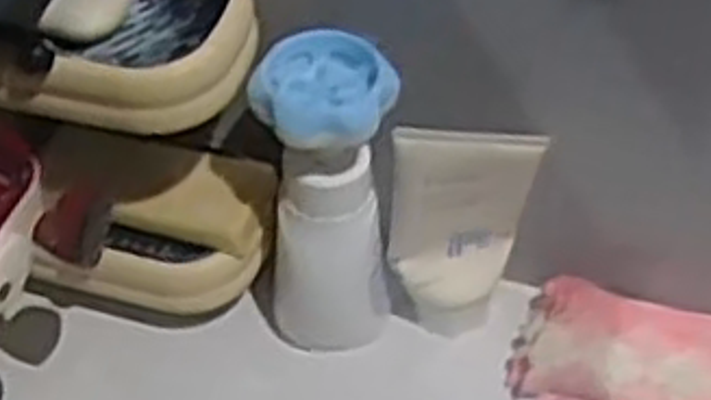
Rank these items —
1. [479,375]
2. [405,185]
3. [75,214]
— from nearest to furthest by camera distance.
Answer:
1. [75,214]
2. [405,185]
3. [479,375]

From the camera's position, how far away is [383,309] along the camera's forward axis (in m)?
0.77

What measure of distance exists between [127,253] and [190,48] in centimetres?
14.6

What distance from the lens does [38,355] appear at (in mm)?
759

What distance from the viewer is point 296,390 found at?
0.74 metres

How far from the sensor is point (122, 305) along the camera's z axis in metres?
0.77

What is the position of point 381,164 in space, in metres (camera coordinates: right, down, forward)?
(0.014, -0.019, 0.690)

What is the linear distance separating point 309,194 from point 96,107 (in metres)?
0.12

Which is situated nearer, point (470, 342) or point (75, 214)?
point (75, 214)

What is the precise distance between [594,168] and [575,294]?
0.07 m

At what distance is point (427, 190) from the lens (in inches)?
26.57

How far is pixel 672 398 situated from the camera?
0.72m

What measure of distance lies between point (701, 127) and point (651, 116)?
0.03 meters

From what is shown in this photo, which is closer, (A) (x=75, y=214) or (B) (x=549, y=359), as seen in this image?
(A) (x=75, y=214)

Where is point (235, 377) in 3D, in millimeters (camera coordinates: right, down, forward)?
(-67, 100, 743)

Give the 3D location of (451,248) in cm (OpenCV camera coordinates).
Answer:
(5.4, 2.8, 74.0)

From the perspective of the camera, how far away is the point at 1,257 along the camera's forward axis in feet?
1.90

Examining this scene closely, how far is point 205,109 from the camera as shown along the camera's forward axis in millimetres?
640

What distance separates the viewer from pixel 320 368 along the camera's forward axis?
2.457 ft

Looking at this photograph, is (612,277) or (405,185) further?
(612,277)

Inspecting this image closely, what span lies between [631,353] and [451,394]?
104mm

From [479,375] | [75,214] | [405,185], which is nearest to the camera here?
[75,214]

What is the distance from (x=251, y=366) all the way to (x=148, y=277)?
7.7cm
